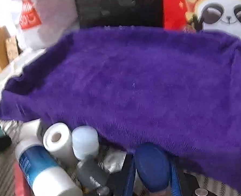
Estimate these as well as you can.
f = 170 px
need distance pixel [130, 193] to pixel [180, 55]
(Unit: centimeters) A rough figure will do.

23 cm

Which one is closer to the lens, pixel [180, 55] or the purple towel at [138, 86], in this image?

The purple towel at [138, 86]

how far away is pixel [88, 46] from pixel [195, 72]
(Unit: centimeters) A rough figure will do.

21 cm

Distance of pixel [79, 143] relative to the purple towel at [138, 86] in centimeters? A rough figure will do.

11 cm

